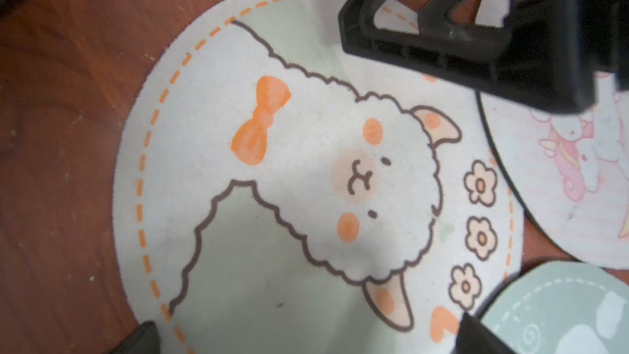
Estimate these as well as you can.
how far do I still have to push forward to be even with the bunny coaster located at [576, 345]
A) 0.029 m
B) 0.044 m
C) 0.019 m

A)

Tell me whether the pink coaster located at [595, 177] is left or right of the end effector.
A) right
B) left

A)

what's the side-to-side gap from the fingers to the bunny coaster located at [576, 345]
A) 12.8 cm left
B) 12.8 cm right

B)

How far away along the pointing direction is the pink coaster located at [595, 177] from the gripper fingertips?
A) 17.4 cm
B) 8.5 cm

B)

